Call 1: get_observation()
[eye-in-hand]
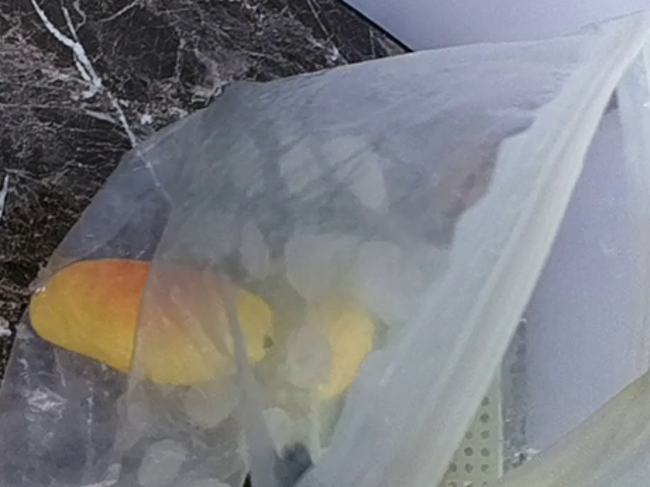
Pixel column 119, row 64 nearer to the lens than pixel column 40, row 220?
nope
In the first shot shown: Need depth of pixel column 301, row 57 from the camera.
about 16.0 in
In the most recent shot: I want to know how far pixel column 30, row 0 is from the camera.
about 9.4 in
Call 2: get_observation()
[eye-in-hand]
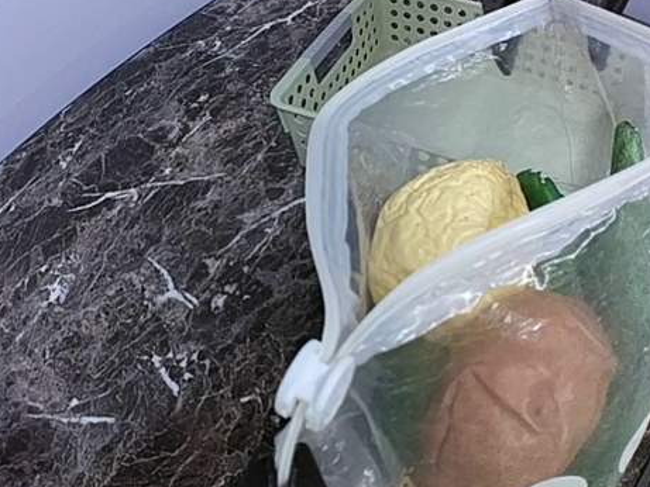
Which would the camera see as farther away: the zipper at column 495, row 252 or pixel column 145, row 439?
pixel column 145, row 439
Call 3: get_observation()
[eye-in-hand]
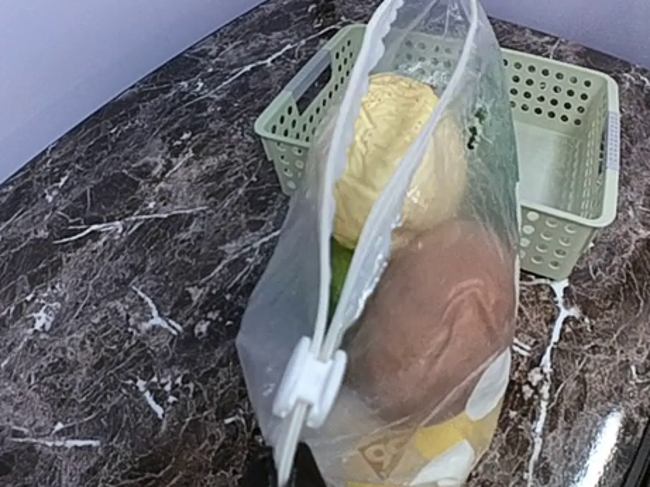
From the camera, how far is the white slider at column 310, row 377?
about 3.3 in
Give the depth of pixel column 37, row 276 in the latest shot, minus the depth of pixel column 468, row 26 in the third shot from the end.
-4.9 in
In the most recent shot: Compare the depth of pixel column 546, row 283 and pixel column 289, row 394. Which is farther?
pixel column 546, row 283
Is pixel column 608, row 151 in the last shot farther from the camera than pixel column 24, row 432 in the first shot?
yep
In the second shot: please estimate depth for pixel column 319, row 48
about 15.7 in
